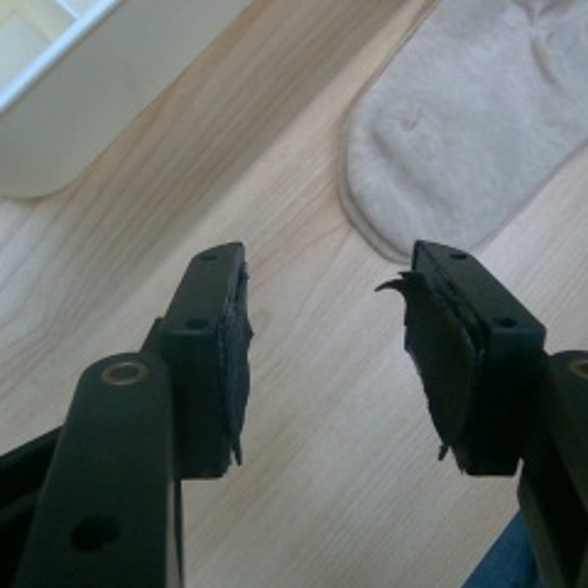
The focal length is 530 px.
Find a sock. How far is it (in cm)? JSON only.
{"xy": [496, 91], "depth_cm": 21.9}
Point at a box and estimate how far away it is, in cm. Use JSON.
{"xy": [45, 91], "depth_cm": 12.9}
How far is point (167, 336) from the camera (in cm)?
7.9
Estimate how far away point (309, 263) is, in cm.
20.4
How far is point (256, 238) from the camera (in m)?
0.202
